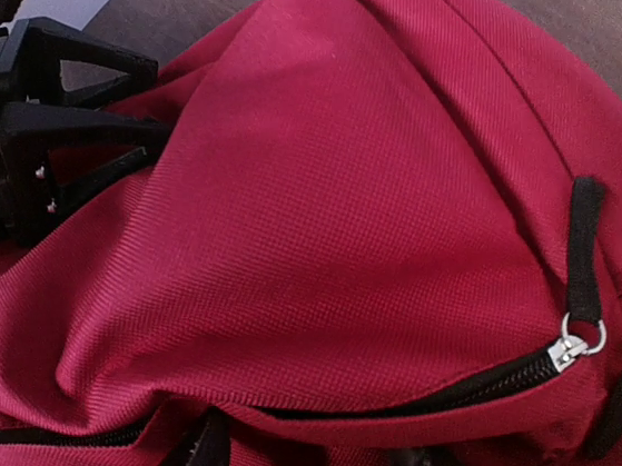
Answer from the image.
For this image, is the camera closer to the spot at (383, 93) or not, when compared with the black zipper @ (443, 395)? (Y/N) N
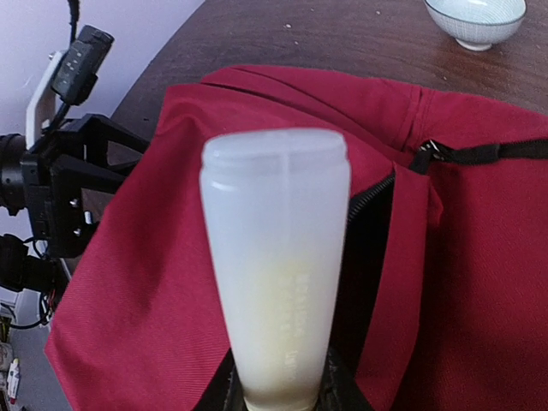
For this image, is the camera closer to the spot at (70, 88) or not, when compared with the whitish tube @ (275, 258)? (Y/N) N
